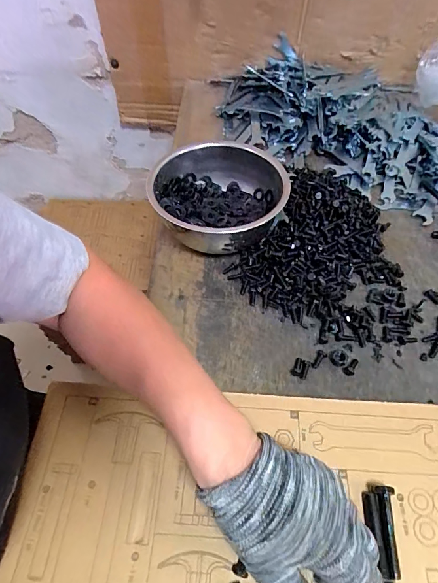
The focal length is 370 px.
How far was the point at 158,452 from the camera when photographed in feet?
1.025

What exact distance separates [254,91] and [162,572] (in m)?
0.720

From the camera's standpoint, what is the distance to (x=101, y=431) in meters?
0.320

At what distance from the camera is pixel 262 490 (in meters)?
0.225

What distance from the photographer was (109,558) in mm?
271

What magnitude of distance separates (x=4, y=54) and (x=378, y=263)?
2.577ft

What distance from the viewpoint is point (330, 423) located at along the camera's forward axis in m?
0.328

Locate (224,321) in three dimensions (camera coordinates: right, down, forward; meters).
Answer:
(0.007, 0.035, 0.415)

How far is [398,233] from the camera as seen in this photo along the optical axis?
513 mm

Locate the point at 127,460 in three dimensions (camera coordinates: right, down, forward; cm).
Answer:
(-7.6, 14.3, 30.9)

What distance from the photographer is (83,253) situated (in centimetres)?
30.5

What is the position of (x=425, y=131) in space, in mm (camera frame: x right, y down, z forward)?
(352, -272, 615)

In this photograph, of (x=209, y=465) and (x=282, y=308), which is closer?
(x=209, y=465)

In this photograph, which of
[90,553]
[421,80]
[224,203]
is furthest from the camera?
[421,80]

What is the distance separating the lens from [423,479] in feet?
1.001

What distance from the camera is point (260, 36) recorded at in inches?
25.61

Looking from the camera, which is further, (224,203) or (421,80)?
(421,80)

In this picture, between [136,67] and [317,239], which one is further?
[136,67]

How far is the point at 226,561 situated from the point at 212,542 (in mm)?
16

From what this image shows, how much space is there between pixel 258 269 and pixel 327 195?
155 millimetres

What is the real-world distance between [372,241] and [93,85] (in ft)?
2.061

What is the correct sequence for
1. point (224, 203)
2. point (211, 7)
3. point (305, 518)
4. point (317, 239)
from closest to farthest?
1. point (305, 518)
2. point (317, 239)
3. point (224, 203)
4. point (211, 7)

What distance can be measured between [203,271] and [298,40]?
1.629 ft
